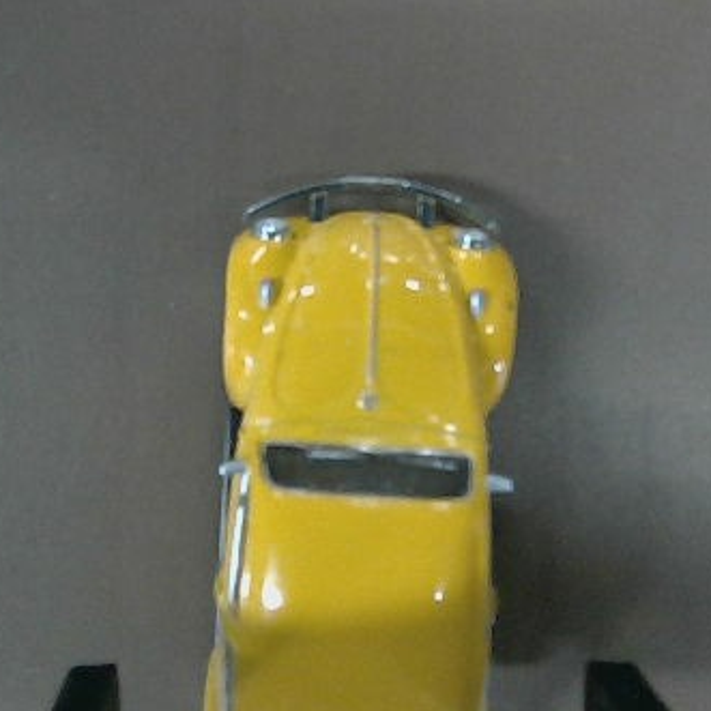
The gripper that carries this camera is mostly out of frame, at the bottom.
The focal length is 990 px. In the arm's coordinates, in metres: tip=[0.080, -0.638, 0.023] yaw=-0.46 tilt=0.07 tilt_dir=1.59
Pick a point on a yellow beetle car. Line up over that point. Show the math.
Yellow beetle car: pixel (370, 284)
Spot straight below the gripper: (359, 698)
Gap right in the image ≈ 0.002 m
Gap up in the image ≈ 0.067 m
Image right, in the arm's axes = (cos(yaw), sin(yaw)) = (cos(-0.46), sin(-0.46)) = (0.896, -0.444)
Image up, in the arm's axes = (-sin(yaw), cos(yaw)) = (0.444, 0.896)
Move = gap right · image right + gap up · image up = 0.002 · (0.896, -0.444) + 0.067 · (0.444, 0.896) = (0.032, 0.059) m
Target = tip + move = (0.080, -0.638) + (0.032, 0.059) = (0.112, -0.579) m
Distance to move = √(0.032² + 0.059²) = 0.067 m
Already lined up (within 0.02 m)? 0.067 ≥ 0.02, so no
